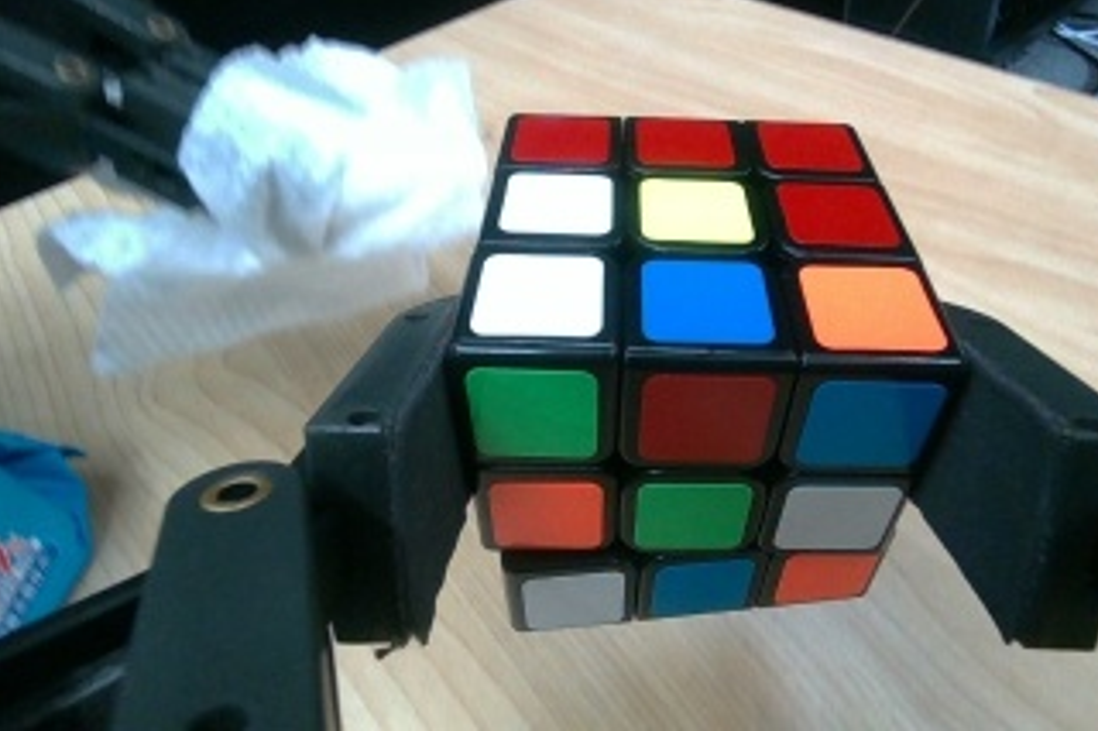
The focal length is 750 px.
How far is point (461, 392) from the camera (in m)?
0.075
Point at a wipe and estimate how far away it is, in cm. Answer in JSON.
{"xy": [334, 163], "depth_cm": 13.9}
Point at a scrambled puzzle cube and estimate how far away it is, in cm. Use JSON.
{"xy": [708, 362], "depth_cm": 7.2}
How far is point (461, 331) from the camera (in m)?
0.073
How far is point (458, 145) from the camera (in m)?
0.151
